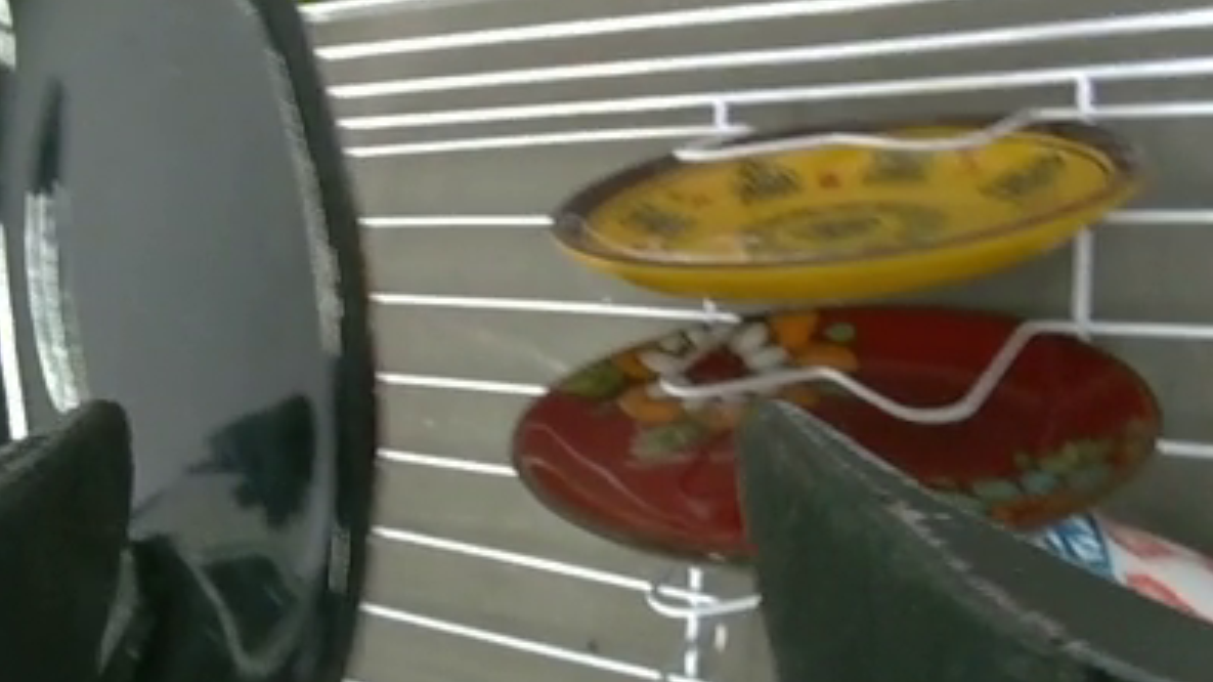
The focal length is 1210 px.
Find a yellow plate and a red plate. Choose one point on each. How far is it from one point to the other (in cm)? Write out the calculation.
Yellow plate: pixel (809, 216), depth ≈ 33.1 cm
Red plate: pixel (631, 462), depth ≈ 31.8 cm
Gap in the image plane ≈ 8.3 cm
Depth gap = 33.1 − 31.8 = 1.3 cm
Straight-line distance = √(gap in the image plane² + depth gap²) = √(8.3² + 1.3²) = 8.4 cm
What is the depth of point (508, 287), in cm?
46.6
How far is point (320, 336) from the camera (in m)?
0.13
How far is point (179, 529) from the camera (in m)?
0.17
